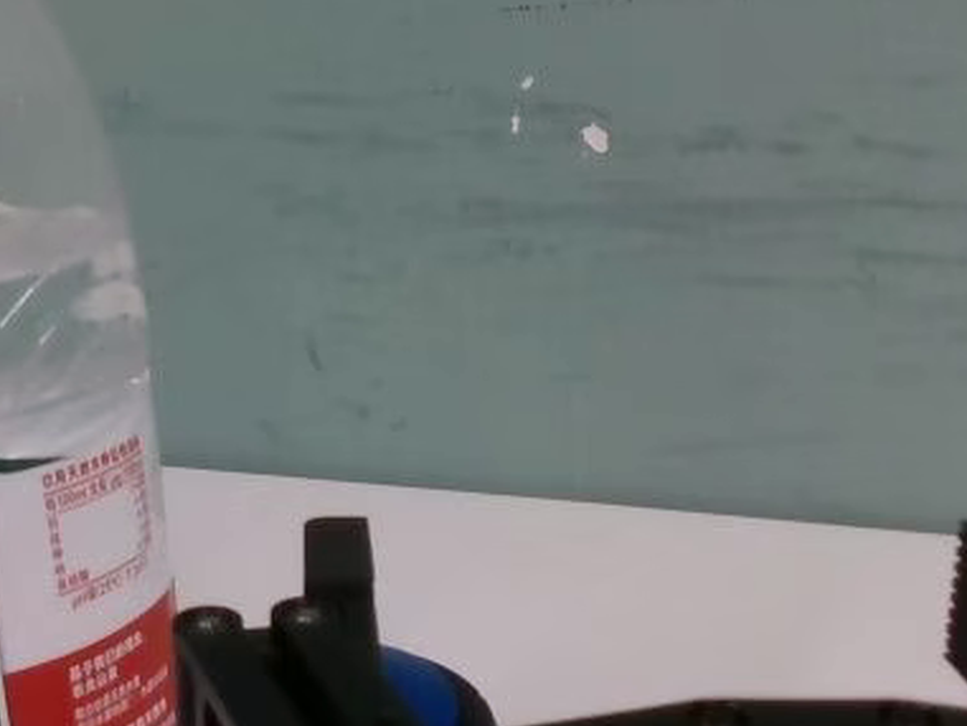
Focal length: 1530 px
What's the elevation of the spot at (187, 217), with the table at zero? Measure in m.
Its height is 0.096 m.

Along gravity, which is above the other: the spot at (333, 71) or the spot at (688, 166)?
The spot at (333, 71) is higher.

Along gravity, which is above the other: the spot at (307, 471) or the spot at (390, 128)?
It's the spot at (390, 128).

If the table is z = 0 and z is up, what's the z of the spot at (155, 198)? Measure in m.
Its height is 0.103 m.

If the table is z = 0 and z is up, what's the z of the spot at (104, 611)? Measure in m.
It's 0.097 m up.

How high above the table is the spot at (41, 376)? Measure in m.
Its height is 0.135 m.

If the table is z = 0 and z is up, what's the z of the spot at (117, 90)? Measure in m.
It's 0.142 m up.

